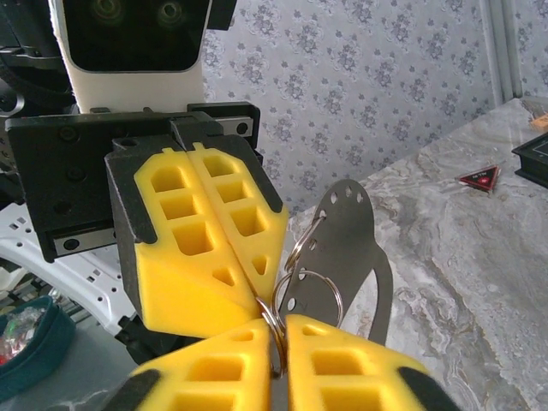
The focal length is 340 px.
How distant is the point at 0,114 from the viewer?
0.198 meters

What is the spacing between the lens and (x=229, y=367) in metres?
0.073

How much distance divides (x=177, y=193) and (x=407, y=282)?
0.419 metres

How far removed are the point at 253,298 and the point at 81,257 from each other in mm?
398

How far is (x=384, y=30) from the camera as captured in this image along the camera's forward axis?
2.095ft

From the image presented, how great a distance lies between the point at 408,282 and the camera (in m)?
0.451

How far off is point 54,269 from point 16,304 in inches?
34.52

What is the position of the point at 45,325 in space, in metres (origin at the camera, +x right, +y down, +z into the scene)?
(-0.460, 0.241, 0.664)

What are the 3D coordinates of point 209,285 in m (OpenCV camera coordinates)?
(-0.018, 0.021, 0.090)

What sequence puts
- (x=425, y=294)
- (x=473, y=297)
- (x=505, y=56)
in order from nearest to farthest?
1. (x=473, y=297)
2. (x=425, y=294)
3. (x=505, y=56)

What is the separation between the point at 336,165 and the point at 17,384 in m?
0.766

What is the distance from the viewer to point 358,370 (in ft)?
0.232

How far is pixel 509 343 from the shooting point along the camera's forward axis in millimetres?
335

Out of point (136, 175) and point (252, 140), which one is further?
point (252, 140)

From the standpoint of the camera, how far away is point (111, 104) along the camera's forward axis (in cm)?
13.0

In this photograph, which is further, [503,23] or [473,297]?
[503,23]

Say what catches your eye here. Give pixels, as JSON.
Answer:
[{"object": "keyring", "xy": [278, 331]}, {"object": "grey holed metal plate", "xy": [347, 248]}]

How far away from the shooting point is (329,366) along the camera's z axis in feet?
0.239
